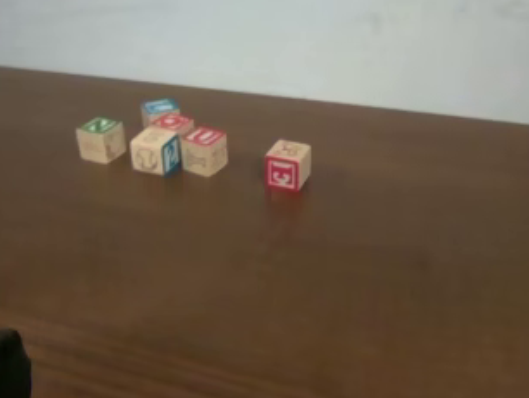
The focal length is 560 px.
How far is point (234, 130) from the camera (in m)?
0.577
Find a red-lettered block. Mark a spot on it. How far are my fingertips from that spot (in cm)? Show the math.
Where the fingertips would meet: pixel (292, 361), depth: about 9.5 cm
Red-lettered block: pixel (289, 154), depth: about 47.2 cm
Forward = object depth - fingertip depth = 47.2 - 9.5 = 37.7 cm
Right of the fingertips: about -0.4 cm
Down from the fingertips: about -3.5 cm
Distance = sqrt(forward^2 + right^2 + down^2) = sqrt(37.7^2 + (-0.4)^2 + (-3.5)^2) = 37.9 cm
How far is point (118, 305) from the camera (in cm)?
35.1
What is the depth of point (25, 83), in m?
0.683
